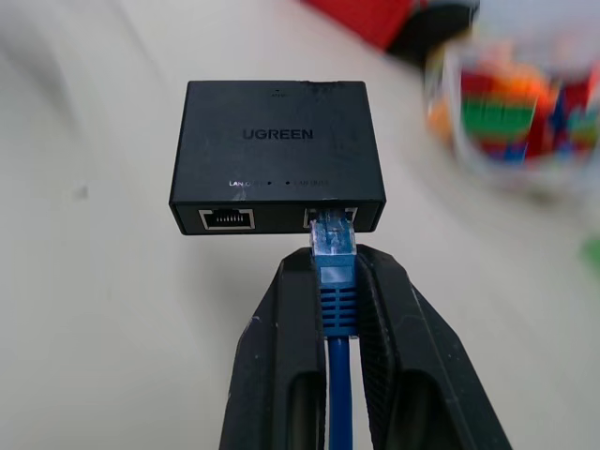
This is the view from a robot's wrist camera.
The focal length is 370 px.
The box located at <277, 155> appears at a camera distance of 101 mm.
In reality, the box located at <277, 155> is 56 mm wide.
